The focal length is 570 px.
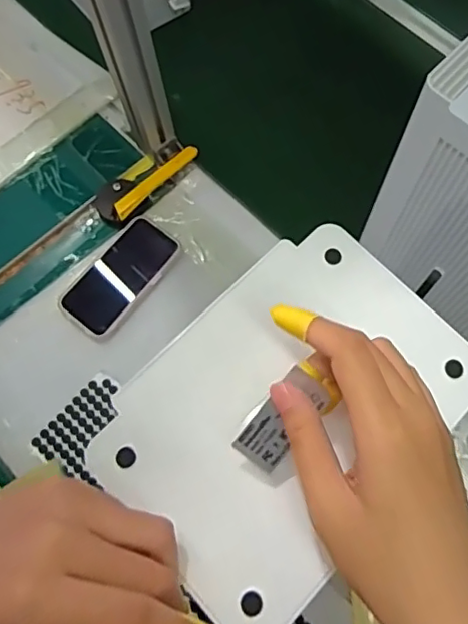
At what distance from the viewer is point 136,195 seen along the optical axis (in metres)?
0.736

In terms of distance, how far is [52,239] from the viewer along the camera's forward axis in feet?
2.424

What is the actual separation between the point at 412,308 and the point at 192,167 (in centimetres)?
48.2

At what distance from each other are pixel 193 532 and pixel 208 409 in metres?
0.060

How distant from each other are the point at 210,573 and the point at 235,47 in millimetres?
694

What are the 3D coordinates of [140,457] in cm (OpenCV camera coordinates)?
(-4.7, 7.4, 31.6)

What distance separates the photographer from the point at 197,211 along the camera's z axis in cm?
72.6

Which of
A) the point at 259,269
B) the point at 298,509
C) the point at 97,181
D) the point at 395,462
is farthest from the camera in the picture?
the point at 97,181

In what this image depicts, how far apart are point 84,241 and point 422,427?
1.904ft

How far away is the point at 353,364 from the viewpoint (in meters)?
0.242

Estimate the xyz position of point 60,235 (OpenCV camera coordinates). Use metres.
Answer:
(-0.218, -0.100, 0.739)

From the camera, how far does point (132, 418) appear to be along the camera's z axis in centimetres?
32.1

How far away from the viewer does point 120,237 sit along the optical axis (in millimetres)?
722

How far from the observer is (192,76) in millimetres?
797

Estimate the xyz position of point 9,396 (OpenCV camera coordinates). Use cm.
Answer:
(-25.0, 9.1, 69.0)

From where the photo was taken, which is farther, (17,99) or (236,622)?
(17,99)

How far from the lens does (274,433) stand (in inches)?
11.41

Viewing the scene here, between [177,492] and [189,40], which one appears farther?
[189,40]

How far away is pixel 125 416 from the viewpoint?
322mm

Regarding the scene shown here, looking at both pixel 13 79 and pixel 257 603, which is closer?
pixel 257 603

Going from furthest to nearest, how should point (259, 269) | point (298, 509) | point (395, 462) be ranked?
1. point (259, 269)
2. point (298, 509)
3. point (395, 462)

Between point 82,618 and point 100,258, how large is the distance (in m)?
0.525
